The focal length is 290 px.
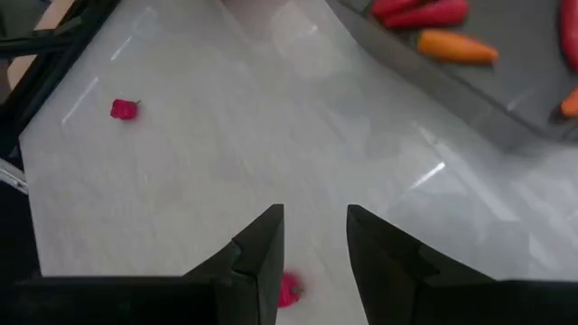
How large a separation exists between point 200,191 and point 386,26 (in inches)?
9.15

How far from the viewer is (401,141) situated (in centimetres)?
22.5

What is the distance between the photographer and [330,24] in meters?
0.268

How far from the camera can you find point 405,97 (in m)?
0.228

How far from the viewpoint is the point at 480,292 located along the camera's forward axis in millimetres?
43

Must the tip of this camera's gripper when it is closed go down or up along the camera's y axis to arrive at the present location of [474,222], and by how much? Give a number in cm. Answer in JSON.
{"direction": "down", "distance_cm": 2.1}

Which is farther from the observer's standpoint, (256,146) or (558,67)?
(256,146)

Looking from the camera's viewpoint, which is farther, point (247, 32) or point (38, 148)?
point (38, 148)

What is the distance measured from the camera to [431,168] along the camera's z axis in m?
0.213

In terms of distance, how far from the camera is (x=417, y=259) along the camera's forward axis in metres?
0.066

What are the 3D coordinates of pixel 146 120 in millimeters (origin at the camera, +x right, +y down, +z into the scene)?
(-179, -55, 367)

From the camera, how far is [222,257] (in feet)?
0.214

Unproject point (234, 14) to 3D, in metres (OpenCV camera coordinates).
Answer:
(-0.061, -0.166, 0.325)

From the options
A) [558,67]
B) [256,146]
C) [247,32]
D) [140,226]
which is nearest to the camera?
[558,67]

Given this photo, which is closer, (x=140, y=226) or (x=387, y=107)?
(x=387, y=107)

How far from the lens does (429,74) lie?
167 mm

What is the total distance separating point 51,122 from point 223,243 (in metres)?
0.411

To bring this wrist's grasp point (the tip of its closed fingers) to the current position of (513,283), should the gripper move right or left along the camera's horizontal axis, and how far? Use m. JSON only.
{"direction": "right", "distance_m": 0.018}

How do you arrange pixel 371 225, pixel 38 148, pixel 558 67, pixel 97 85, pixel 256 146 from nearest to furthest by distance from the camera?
pixel 371 225
pixel 558 67
pixel 256 146
pixel 97 85
pixel 38 148

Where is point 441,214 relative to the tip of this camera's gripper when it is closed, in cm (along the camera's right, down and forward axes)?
(9.6, 1.7, 9.7)

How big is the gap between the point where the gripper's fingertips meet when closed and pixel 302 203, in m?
0.146

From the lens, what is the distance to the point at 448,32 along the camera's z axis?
209mm

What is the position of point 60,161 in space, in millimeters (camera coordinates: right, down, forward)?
(-354, -5, 448)

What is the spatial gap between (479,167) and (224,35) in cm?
28.1

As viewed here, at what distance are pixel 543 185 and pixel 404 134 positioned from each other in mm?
91

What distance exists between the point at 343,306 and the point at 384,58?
0.630 ft

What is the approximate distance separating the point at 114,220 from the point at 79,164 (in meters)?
0.123
